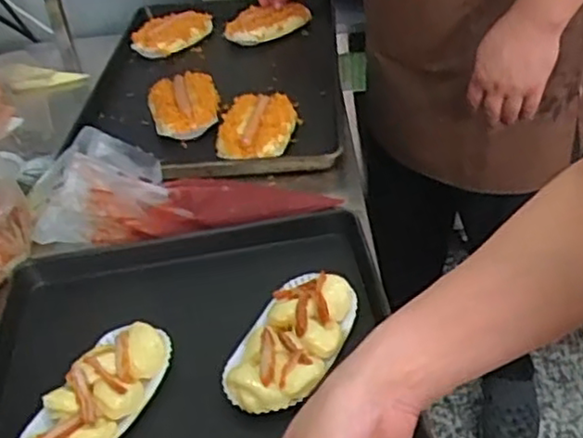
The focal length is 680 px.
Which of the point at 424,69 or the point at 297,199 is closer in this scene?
the point at 297,199

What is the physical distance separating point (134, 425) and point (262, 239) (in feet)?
0.891

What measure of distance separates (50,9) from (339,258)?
4.360 ft

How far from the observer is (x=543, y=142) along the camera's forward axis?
3.349ft

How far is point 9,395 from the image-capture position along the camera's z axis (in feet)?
2.710

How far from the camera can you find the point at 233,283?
824 mm

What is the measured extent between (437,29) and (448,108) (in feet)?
0.396

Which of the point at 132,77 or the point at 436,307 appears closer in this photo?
the point at 436,307

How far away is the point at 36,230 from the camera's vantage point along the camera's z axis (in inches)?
35.55

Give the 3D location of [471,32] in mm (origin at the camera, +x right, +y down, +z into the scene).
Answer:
(245, -255, 919)

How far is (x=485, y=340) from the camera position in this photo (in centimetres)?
40.4

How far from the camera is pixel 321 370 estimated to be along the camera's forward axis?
0.635m

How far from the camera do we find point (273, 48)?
1333mm

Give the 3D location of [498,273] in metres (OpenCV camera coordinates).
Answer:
(0.121, 0.032, 0.396)

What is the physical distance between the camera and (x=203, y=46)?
4.596 ft

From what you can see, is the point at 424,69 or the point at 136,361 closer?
the point at 136,361

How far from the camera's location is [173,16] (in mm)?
1463

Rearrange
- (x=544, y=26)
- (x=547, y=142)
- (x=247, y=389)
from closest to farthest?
(x=247, y=389)
(x=544, y=26)
(x=547, y=142)

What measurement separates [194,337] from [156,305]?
0.060m

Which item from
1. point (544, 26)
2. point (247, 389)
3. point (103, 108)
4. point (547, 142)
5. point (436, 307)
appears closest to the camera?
point (436, 307)

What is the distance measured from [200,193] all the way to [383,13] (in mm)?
399

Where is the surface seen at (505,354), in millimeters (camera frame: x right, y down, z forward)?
(128, 81, 406)

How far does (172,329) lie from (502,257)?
52.2cm
